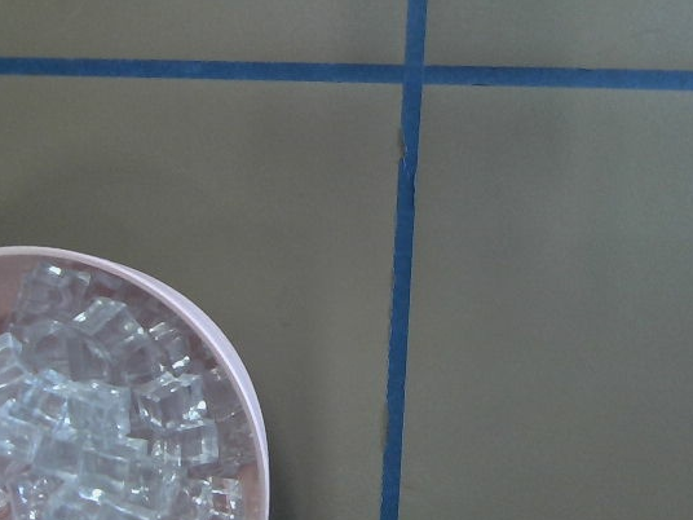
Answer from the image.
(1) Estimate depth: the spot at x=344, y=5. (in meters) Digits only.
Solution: 0.318
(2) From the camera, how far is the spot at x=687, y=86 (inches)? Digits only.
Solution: 12.2
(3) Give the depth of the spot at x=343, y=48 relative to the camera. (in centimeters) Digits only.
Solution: 32.0
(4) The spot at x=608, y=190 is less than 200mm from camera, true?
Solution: No
